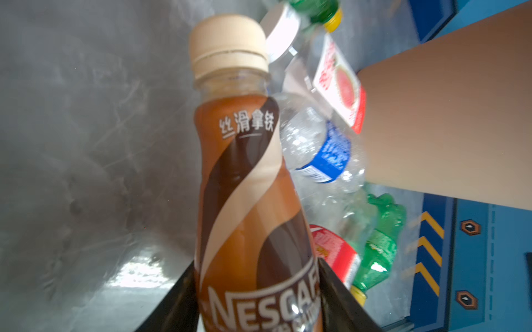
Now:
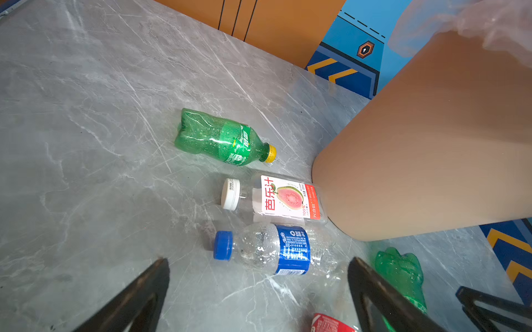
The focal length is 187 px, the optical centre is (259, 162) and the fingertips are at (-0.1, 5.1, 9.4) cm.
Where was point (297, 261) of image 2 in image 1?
[331, 166]
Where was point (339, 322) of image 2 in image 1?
[344, 242]
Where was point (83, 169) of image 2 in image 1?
out of view
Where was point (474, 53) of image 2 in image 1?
out of view
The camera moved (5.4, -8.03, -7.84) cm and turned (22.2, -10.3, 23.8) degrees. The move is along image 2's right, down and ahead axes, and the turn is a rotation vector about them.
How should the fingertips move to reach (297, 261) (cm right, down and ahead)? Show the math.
In image 1: (331, 166)
Lens distortion: small
Corrected for the turn = (331, 166) rotated by (-22.2, 10.3, -23.8) degrees = (389, 201)
Disparity in x = 389 − 297 = 92 px
Pixels from centre = 389 − 259 = 130 px
Depth = (focal length × move right − pixels from centre × move ahead) / disparity = (187 × 5.4 − 130 × (-7.84)) / 92 = (1009.8 − (-1019.2)) / 92 = 2029 / 92 = 22.1 cm
Right of the camera ≈ 4.6 cm
Down from the camera ≈ 11.0 cm
From the fingertips = (right, down, depth) − fingertips = (4.6, 11.0, 22.1) − (-0.1, 5.1, 9.4) = (4.7, 5.9, 12.7) cm
Between the fingers? no
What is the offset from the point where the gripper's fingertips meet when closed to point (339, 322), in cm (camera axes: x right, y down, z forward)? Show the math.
In image 1: (344, 242)
Lens distortion: small
Corrected for the turn = (344, 242) rotated by (-22.2, 10.3, -23.8) degrees = (476, 295)
Disparity in x = 476 − 339 = 137 px
Pixels from centre = 476 − 259 = 217 px
Depth = (focal length × move right − pixels from centre × move ahead) / disparity = (187 × 5.4 − 217 × (-7.84)) / 137 = (1009.8 − (-1701.28)) / 137 = 2711.08 / 137 = 19.8 cm
Right of the camera ≈ 8.5 cm
Down from the camera ≈ 15.9 cm
From the fingertips = (right, down, depth) − fingertips = (8.5, 15.9, 19.8) − (-0.1, 5.1, 9.4) = (8.6, 10.8, 10.4) cm
Between the fingers? no
